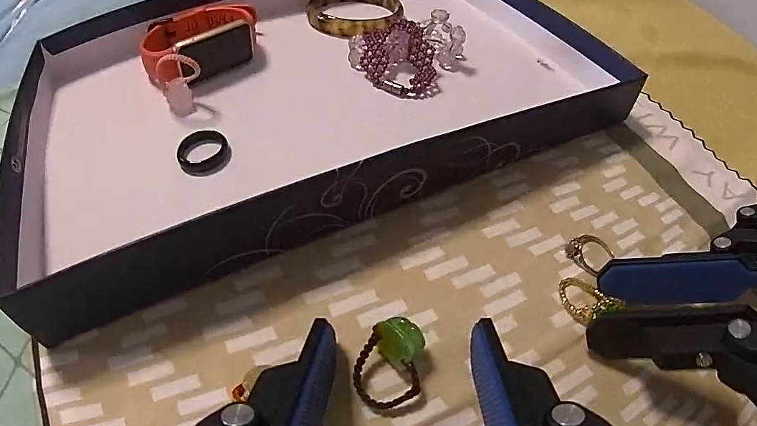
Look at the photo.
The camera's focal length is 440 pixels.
If I poke the left side of the green jade pendant at column 400, row 339, as seen in the image, does it move closer to the orange watch at column 201, row 41?
Answer: no
Which word wrongly describes where the orange watch at column 201, row 41 is relative to the green jade pendant at column 400, row 339, left or right?
Answer: right
If the camera's view of one object were obstructed by the other after lining them up, which would be getting obstructed, the orange watch at column 201, row 41 or the green jade pendant at column 400, row 339?
Answer: the orange watch
